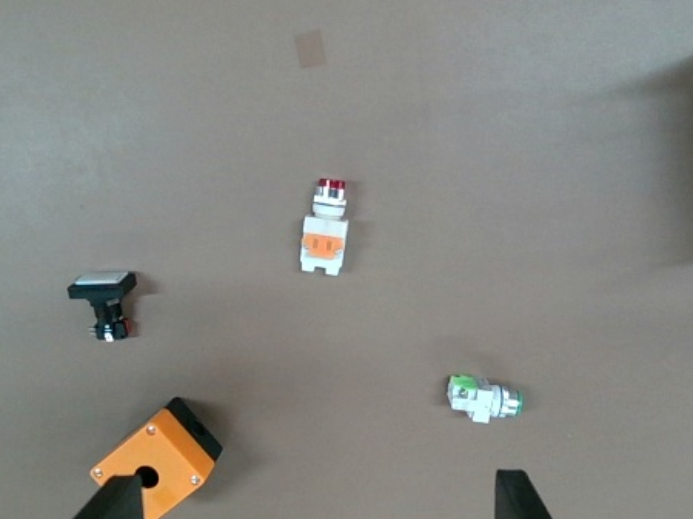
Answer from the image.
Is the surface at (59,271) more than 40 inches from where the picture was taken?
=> no
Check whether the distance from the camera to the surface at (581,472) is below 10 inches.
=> no
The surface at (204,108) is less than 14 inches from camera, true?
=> no
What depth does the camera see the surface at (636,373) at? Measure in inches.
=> 21.5 inches
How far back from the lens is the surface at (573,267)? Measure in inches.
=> 21.0 inches
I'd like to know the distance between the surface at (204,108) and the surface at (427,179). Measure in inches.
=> 8.2 inches
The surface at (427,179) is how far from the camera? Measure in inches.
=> 20.9 inches
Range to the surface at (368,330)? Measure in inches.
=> 21.9 inches
